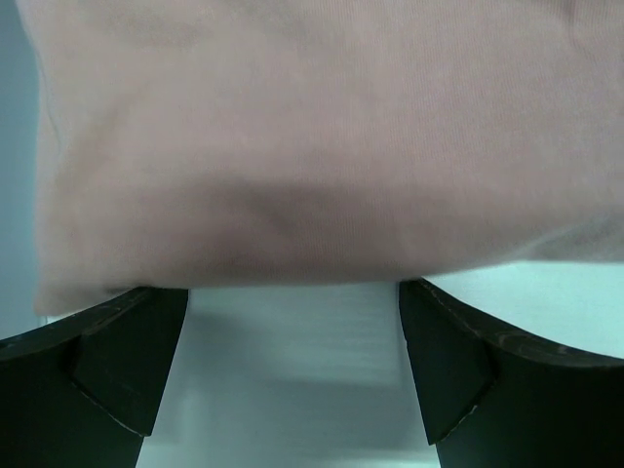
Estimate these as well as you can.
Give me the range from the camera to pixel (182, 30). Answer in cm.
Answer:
Around 13.8 centimetres.
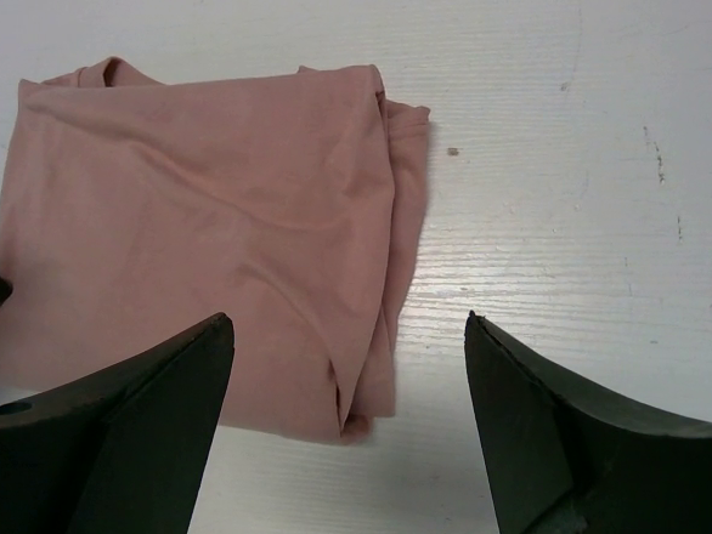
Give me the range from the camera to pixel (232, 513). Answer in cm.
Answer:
Around 26.6 centimetres.
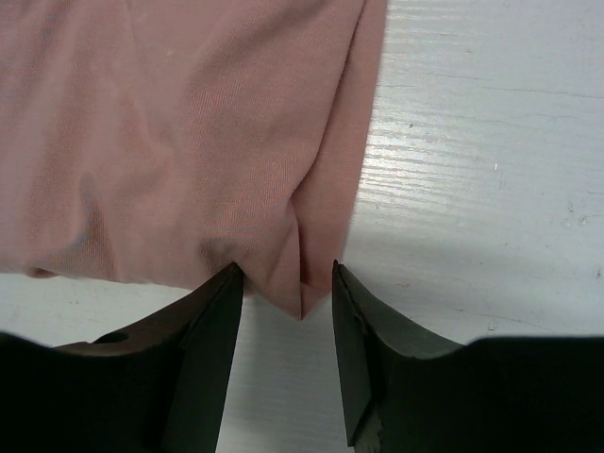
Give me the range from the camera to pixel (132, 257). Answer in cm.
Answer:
Around 14.6 centimetres.
